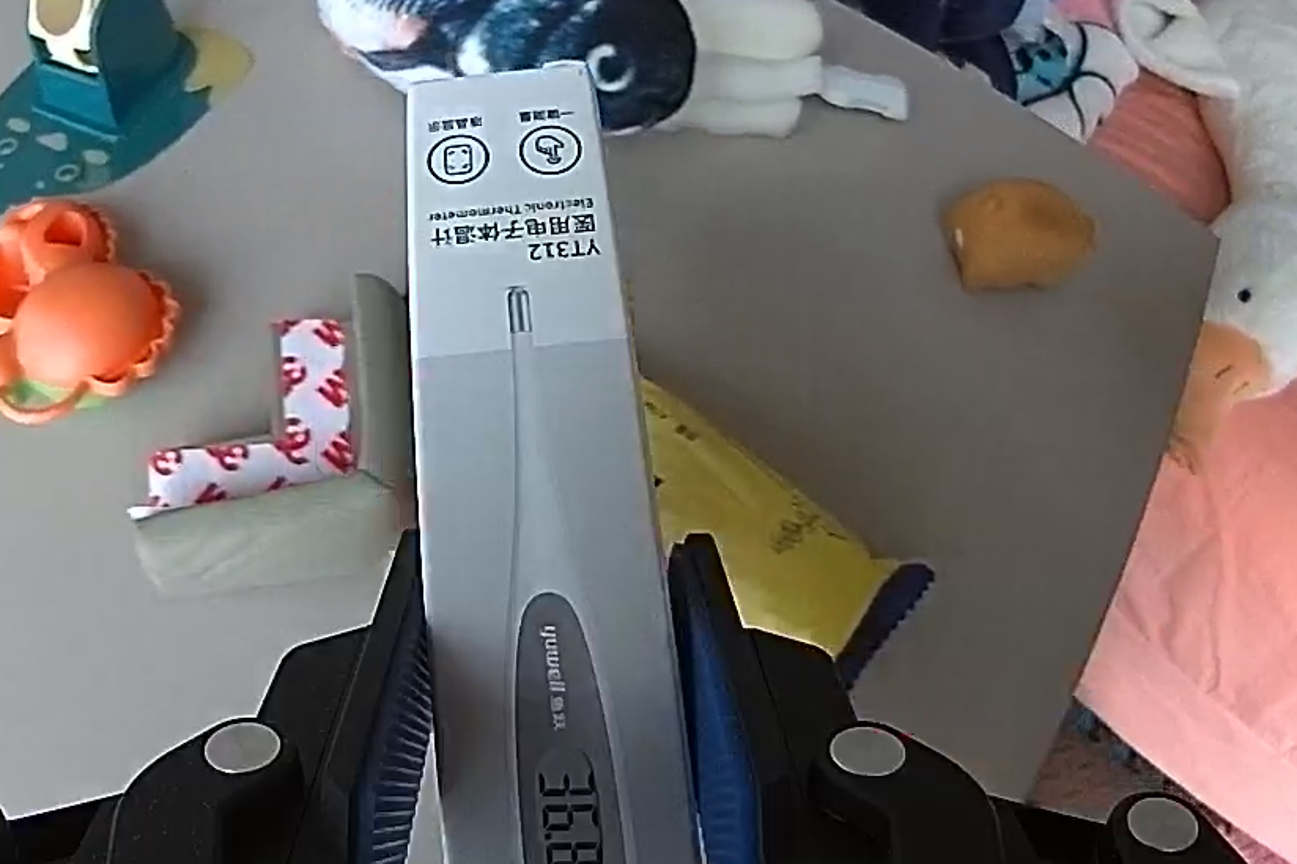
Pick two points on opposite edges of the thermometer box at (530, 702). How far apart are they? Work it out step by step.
Actual span ≈ 2.6 cm
Endpoints: (435, 713), (677, 686)
Span in pixels = √((677 − 435)² + (713 − 686)²) = 244 px
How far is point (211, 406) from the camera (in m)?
0.231
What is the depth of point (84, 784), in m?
0.171
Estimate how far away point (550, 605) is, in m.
0.101
